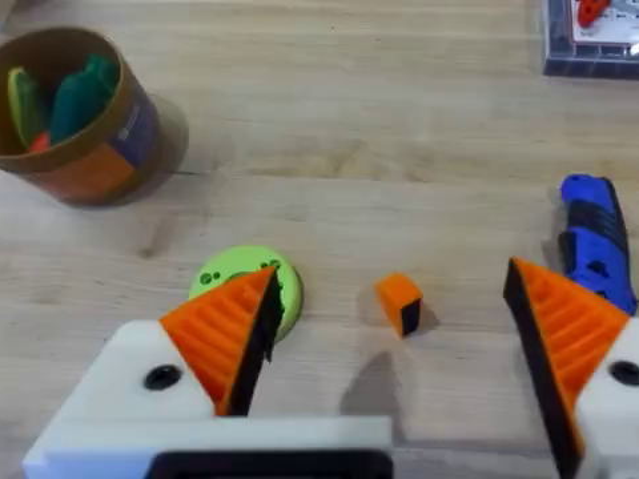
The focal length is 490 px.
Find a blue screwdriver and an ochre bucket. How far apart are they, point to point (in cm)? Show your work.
Blue screwdriver: at (594, 240), depth ≈ 38.4 cm
Ochre bucket: at (81, 147), depth ≈ 37.9 cm
Gap in the image plane ≈ 40.8 cm
Depth gap = 38.4 - 37.9 = 0.5 cm
Straight-line distance = √(gap in the image plane² + depth gap²) = √(40.8² + 0.5²) = 40.8 cm
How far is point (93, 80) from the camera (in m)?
0.385
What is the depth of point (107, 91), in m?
0.401
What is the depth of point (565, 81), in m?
0.491
